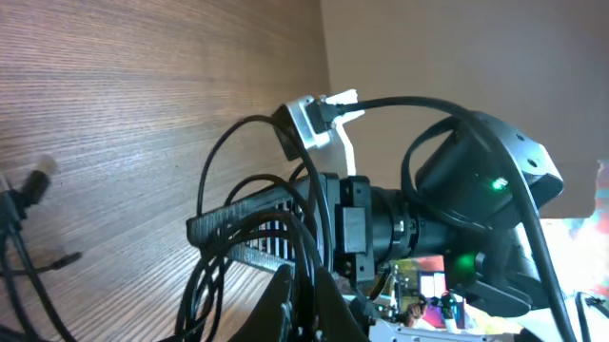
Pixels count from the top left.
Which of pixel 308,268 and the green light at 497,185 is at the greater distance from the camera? The green light at 497,185, by depth.
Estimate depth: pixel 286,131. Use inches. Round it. About 9 in from the camera.
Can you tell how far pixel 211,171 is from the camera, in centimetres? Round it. About 39 cm.
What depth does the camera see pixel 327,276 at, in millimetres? 83 mm.
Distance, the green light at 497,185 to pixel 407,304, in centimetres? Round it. Close to 226 cm.
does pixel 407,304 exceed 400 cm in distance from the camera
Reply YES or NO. NO.
